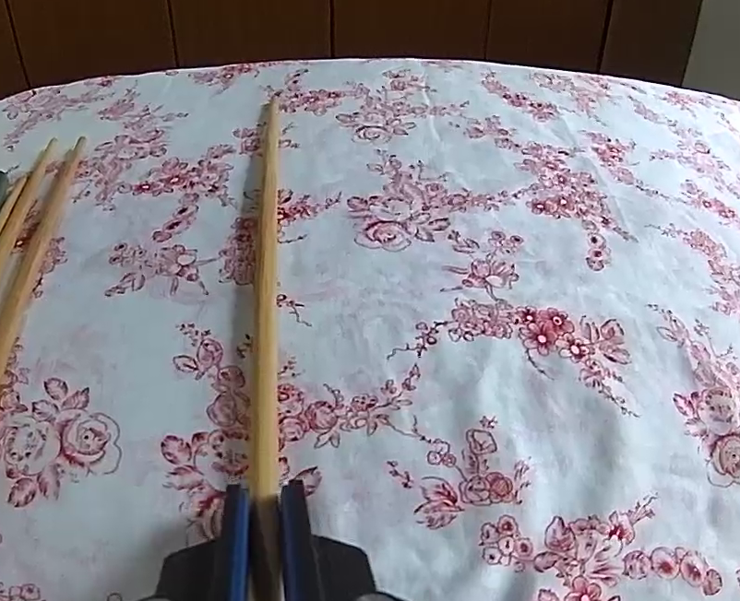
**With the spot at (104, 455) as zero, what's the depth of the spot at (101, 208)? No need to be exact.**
About 0.08 m

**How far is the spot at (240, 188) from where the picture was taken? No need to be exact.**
About 0.22 m

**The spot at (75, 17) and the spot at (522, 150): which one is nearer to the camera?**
The spot at (522, 150)

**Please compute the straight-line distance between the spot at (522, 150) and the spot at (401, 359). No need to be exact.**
About 0.15 m

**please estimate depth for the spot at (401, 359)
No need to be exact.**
About 0.16 m

